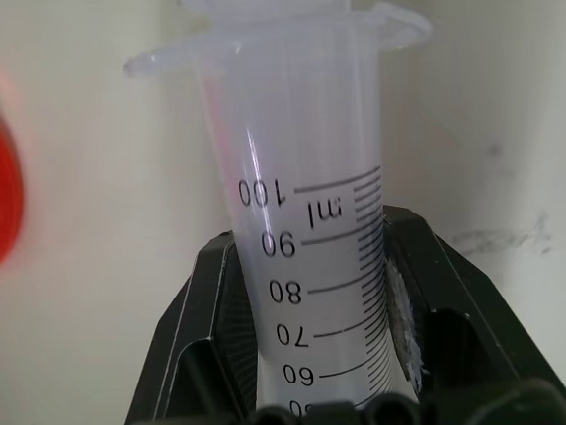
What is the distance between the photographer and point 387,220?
0.079 meters

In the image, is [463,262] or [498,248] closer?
[463,262]

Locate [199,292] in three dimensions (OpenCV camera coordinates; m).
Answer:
(-0.015, 0.014, 0.069)

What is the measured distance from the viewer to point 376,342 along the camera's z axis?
84 mm

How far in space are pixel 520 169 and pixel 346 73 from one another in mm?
52

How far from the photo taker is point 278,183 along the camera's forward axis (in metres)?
0.069

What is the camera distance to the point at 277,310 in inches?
3.06

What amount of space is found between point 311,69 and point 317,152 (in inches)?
0.55

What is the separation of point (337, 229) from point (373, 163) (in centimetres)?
1.4

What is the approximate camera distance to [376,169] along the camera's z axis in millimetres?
74

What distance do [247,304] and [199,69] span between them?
0.151ft

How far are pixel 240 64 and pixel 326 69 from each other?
0.015 m

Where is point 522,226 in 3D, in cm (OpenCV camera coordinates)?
(5.8, 0.3, 9.5)

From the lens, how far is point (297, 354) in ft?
0.266

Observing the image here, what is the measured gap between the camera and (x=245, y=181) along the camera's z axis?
0.072 metres

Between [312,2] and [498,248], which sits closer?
[312,2]

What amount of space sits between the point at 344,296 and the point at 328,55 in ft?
0.145

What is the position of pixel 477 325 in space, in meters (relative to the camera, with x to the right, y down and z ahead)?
(0.030, 0.018, 0.061)

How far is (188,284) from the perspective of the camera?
0.071 metres

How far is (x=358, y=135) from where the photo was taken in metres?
0.070
